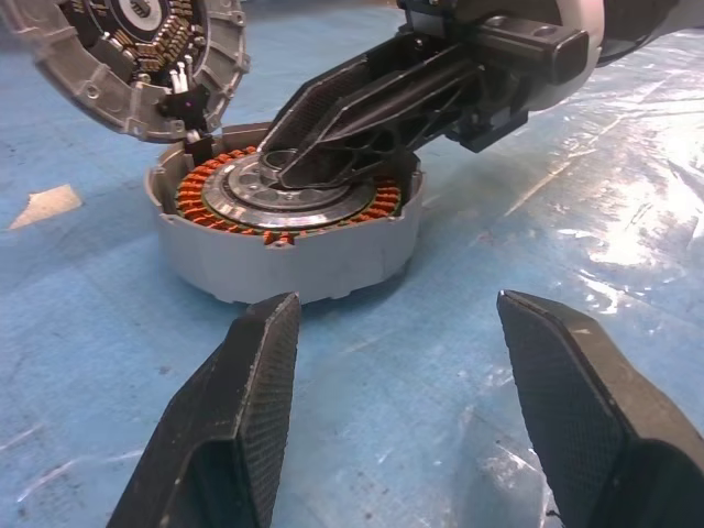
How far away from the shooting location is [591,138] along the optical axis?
0.27 meters

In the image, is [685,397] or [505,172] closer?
[685,397]

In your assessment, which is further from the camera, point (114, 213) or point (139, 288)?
point (114, 213)

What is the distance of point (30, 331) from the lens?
0.13 metres

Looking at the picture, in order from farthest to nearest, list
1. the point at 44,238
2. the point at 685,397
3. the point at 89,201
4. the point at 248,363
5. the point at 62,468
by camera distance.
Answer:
the point at 89,201, the point at 44,238, the point at 685,397, the point at 62,468, the point at 248,363

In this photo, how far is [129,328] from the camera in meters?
0.13

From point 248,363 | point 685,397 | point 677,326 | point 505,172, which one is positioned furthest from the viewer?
point 505,172

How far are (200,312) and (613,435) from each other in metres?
0.12

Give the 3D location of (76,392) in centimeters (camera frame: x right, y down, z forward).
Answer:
(-7.4, 3.4, 11.3)

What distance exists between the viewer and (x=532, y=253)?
0.563 ft

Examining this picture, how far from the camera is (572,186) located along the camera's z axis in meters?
0.22

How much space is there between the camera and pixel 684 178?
0.23 metres

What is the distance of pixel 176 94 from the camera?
15.4 cm

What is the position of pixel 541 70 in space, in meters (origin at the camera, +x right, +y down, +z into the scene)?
(0.051, -0.054, 0.118)

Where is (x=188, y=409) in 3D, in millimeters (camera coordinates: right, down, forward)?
(-25, 21, 63)

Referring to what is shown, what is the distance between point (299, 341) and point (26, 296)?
9.5 cm

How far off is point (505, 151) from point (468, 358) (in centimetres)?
16.2

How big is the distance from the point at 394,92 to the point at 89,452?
12.8 centimetres

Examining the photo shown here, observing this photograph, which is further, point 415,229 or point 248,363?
point 415,229

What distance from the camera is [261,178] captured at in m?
0.15

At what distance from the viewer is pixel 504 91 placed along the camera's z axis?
0.15 meters

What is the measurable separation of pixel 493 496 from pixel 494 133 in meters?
0.12
